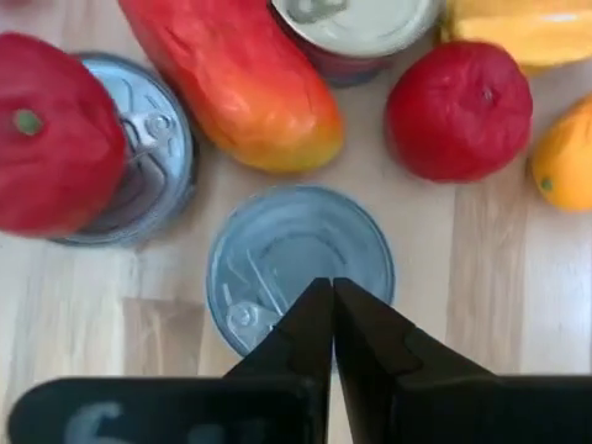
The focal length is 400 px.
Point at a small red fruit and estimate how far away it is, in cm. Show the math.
Position in the image: (459, 110)
Endpoints: (386, 111), (532, 111)
Span in the image = 532 - 386 = 146 px
Actual span: about 6.5 cm
Distance = focal length * actual span / span in the image = 400 * 6.5 / 146 = 17.8 cm
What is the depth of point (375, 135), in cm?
22.2
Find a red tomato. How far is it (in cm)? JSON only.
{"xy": [19, 133], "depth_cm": 12.0}
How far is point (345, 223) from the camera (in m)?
0.176
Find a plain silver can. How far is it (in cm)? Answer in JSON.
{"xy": [299, 262], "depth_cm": 17.3}
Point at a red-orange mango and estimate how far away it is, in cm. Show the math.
Position in the image: (234, 74)
Endpoints: (188, 106), (285, 36)
Span in the image = sqrt((285 - 188)^2 + (106 - 36)^2) = 120 px
Actual span: about 5.1 cm
Distance = focal length * actual span / span in the image = 400 * 5.1 / 120 = 17.0 cm
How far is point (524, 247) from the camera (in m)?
0.231
